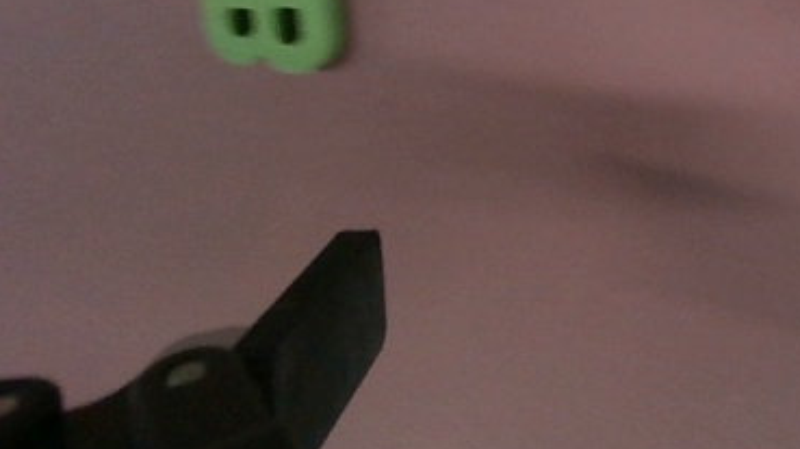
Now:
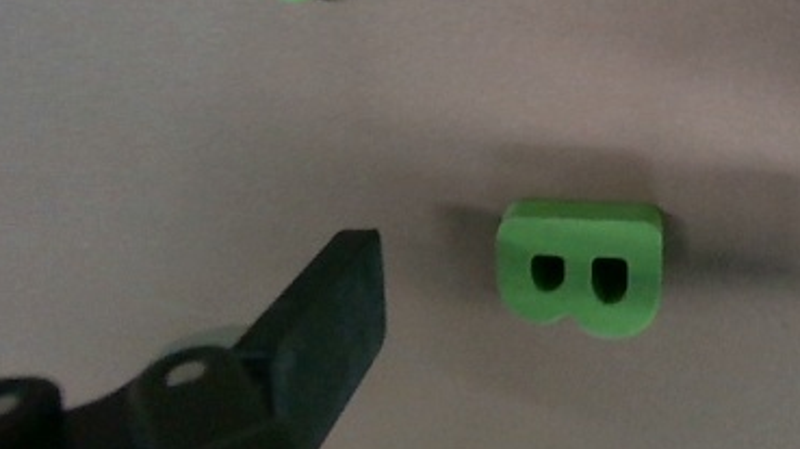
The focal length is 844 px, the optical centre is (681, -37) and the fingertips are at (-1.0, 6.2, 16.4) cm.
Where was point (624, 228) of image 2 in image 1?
out of view
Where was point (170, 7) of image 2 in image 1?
out of view
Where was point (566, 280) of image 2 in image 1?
[256, 28]
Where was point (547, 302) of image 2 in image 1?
[241, 46]
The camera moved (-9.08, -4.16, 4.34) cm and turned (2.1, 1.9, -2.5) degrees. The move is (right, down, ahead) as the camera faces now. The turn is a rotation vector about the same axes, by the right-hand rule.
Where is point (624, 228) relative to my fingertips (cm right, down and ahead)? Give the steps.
Same point in image 1: out of view, so can't triangulate
Depth by eye ≈ 15.7 cm
Right of the camera = (x - centre x) × depth / focal length = (624 - 681) × 15.7 / 844 = -1.1 cm
Down from the camera = (y - centre y) × depth / focal length = (228 - (-37)) × 15.7 / 844 = 4.9 cm
Offset = (right, down, depth) - fingertips = (-1.1, 4.9, 15.7) - (-1.0, 6.2, 16.4) = (-0.1, -1.3, -0.7) cm
Between the fingers? maybe
